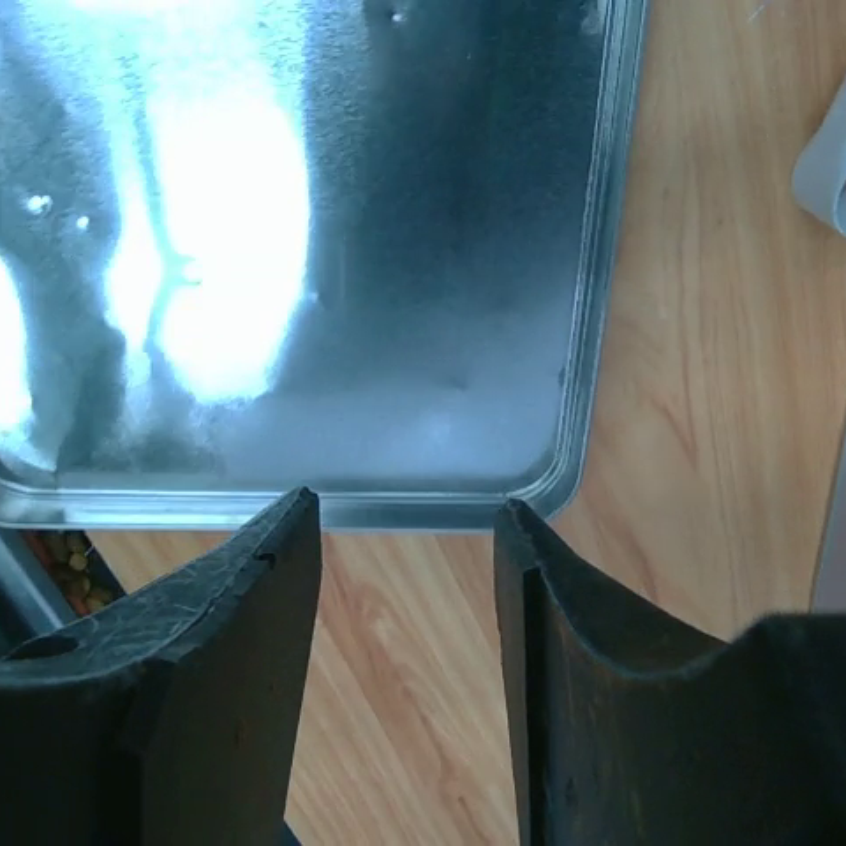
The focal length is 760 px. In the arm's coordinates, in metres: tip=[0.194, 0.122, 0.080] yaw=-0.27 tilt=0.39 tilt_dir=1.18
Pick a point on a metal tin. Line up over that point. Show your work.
Metal tin: pixel (226, 221)
Where the gripper would land: (403, 364)
Error right in the picture: about -0.043 m
Error up in the picture: about 0.041 m
Picture right, in the arm's axes = (cos(yaw), sin(yaw)) = (cos(-0.27), sin(-0.27)) = (0.964, -0.267)
Picture up, in the arm's axes = (-sin(yaw), cos(yaw)) = (0.267, 0.964)
Move = error right * picture right + error up * picture up = -0.043 * (0.964, -0.267) + 0.041 * (0.267, 0.964) = (-0.031, 0.051) m
Goal = tip + move = (0.194, 0.122) + (-0.031, 0.051) = (0.163, 0.173) m
Distance to move = sqrt((-0.031)^2 + 0.051^2) = 0.060 m
Lined up before moving (within 0.02 m)? 0.060 >= 0.02, so no
